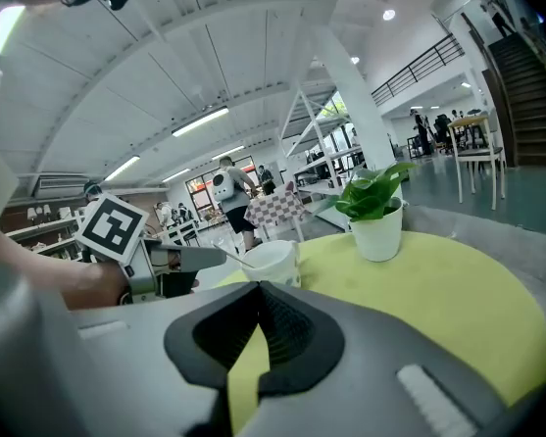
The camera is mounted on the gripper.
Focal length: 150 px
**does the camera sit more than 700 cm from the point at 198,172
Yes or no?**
no

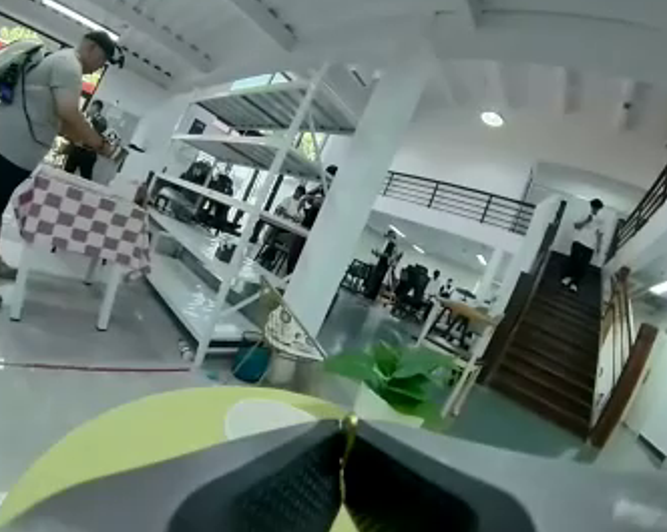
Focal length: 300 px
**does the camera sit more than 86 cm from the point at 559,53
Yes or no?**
yes

